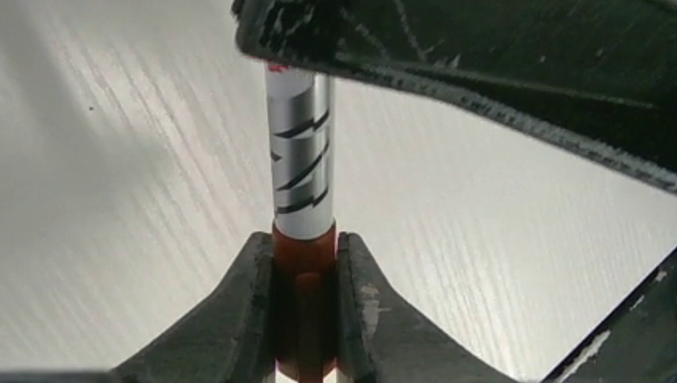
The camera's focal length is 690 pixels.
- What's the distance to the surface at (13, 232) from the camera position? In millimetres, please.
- Somewhere near 163 millimetres.
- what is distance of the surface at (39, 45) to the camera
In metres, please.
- I'd say 0.156 metres.
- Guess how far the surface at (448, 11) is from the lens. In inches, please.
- About 3.2 inches from the camera.
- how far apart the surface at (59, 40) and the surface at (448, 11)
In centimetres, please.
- The distance is about 11.2 centimetres.
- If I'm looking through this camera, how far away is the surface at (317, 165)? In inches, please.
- Looks like 4.1 inches.
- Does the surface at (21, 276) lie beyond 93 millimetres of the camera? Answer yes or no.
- yes
